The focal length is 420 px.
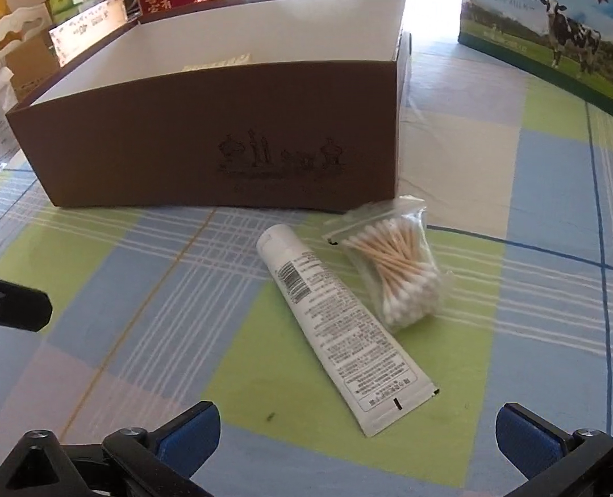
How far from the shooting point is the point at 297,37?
427 mm

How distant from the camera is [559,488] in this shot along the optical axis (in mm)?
57

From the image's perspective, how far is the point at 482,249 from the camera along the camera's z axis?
0.868 ft

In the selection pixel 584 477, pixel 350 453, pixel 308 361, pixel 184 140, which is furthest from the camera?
pixel 184 140

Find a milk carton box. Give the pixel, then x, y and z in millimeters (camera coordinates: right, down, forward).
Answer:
[569,14], at (284, -282, 363)

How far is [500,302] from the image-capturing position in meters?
0.234

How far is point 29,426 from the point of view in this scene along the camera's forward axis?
0.211 meters

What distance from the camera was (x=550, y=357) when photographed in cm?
20.2

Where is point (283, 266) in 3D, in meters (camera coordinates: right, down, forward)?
(-0.013, 0.010, 0.245)

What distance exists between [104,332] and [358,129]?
0.209 m

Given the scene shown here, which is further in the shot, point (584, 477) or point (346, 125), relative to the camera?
point (346, 125)

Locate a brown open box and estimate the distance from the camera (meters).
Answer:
(188,138), 0.285 meters

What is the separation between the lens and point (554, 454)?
0.258 feet

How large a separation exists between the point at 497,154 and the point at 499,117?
7.4cm

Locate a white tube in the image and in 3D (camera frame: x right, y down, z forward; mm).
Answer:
[342, 332], at (19, 44, 219)

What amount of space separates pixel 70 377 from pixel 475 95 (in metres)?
0.458

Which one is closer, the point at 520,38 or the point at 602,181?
the point at 602,181

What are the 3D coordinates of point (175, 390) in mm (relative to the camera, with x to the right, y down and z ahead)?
(-75, 77, 222)

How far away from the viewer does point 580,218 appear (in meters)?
0.274

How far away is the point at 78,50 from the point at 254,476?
1.335 meters
